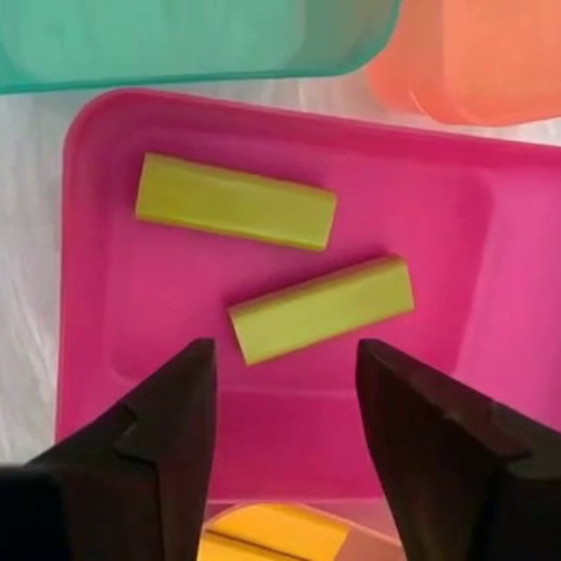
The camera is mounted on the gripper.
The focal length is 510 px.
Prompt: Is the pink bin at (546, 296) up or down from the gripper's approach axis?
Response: down

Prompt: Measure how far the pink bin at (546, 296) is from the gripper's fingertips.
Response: 151 millimetres

